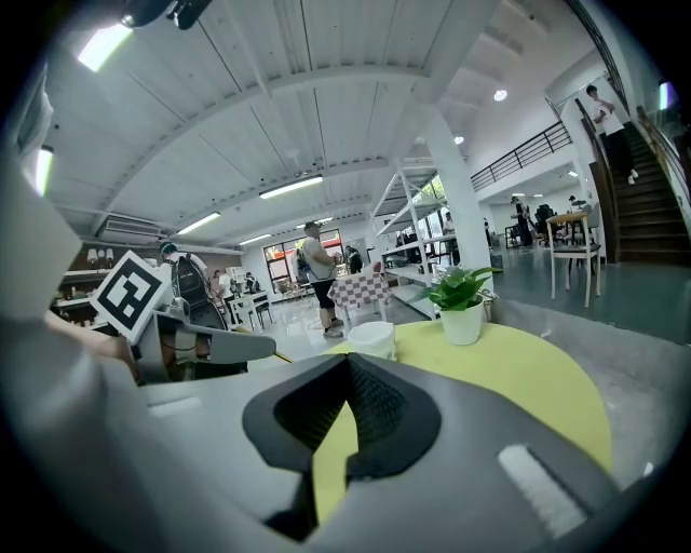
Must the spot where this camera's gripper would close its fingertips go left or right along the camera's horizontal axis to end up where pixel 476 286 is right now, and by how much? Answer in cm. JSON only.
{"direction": "right", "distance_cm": 28.6}

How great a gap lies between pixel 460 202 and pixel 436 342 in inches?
65.38

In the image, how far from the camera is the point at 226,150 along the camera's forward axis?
1568 millimetres

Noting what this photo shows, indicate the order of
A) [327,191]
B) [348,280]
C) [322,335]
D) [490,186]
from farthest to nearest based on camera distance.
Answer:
[490,186] > [327,191] > [322,335] > [348,280]

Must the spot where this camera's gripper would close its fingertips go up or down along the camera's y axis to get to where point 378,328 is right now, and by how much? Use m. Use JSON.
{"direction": "down", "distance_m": 0.073}

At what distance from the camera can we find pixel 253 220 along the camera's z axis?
4148 mm

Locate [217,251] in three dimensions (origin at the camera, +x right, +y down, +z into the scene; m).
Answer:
(-3.971, -0.696, 4.164)

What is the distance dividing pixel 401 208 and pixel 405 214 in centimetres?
127.5

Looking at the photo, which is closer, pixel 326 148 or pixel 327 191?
pixel 326 148

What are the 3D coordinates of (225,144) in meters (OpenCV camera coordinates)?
(-1.578, -1.667, 1.457)

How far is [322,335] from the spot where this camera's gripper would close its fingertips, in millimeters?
2372

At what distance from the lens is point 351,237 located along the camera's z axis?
16.039 ft

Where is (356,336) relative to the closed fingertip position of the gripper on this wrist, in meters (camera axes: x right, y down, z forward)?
(0.026, 0.086, 0.242)

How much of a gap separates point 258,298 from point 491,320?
3.978 m

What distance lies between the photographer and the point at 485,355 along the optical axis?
0.238 metres

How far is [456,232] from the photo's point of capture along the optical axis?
1545 mm

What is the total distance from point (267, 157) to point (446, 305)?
9.455ft

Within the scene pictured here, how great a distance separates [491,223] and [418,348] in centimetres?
830.5

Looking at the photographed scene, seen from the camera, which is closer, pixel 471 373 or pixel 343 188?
pixel 471 373

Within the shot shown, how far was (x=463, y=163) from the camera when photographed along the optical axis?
1.297m

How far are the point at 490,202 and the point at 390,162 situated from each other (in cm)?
568.1

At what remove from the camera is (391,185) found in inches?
75.19

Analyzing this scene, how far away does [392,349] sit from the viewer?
30.3cm

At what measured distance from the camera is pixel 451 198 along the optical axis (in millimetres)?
1454

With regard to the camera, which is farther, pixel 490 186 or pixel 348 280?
pixel 490 186

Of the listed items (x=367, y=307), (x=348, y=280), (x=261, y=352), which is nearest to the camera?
(x=261, y=352)

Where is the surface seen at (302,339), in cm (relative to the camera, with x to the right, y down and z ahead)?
(-67.3, 98.0, 228.4)
